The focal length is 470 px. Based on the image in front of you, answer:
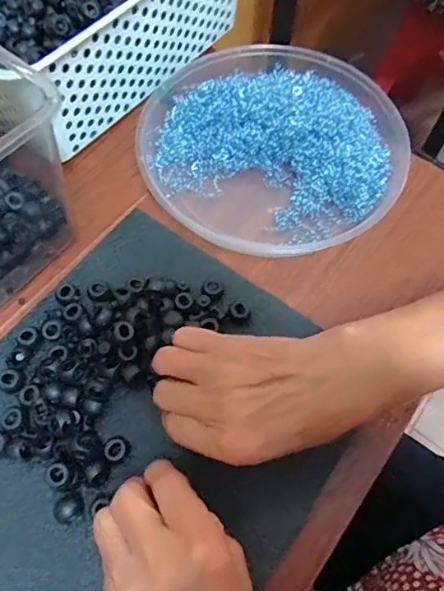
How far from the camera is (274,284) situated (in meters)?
0.385

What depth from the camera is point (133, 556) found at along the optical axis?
9.17 inches

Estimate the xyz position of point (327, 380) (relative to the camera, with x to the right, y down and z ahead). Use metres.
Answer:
(0.059, 0.047, 0.260)

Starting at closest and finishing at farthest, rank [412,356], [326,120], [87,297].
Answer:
1. [412,356]
2. [87,297]
3. [326,120]

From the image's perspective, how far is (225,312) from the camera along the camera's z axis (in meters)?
0.355

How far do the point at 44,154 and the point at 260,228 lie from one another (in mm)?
210

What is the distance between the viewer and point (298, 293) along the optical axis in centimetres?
38.7

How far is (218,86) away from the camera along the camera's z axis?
44.2 centimetres

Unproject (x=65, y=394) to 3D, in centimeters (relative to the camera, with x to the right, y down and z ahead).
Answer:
(-10.8, 6.8, 32.4)

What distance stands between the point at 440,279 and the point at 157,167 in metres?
0.270

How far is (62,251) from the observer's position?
1.327 ft

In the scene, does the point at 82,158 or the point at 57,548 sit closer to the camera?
the point at 57,548

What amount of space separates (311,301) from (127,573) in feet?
0.775

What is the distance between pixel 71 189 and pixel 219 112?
0.514 ft

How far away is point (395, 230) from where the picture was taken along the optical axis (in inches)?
16.15

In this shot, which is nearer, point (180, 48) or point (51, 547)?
point (51, 547)

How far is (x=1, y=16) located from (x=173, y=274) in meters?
0.299

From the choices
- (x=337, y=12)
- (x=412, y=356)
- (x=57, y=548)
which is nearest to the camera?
(x=412, y=356)

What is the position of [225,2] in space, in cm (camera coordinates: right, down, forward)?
(0.4, -30.1, 47.5)

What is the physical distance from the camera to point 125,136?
0.452 meters

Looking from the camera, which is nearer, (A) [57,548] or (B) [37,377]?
(A) [57,548]

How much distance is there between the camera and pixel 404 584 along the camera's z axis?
336 mm

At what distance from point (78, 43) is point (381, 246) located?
0.295 metres
